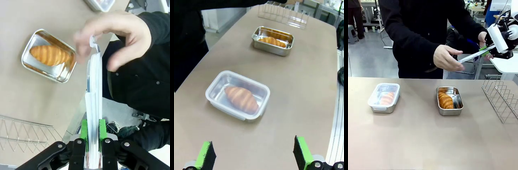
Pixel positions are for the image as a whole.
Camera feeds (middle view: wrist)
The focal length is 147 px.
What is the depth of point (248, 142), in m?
0.446
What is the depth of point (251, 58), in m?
0.628
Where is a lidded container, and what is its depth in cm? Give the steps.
Position in the image: (237, 94)
Edge pixels: (210, 84), (265, 107)
Apparent span = √((265 - 210)² + (107 - 84)²) = 60 px
Real span ≈ 19.8 cm
Depth = focal length × real span / apparent span = 147 × 19.8 / 60 = 48.5 cm
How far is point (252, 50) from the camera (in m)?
0.655
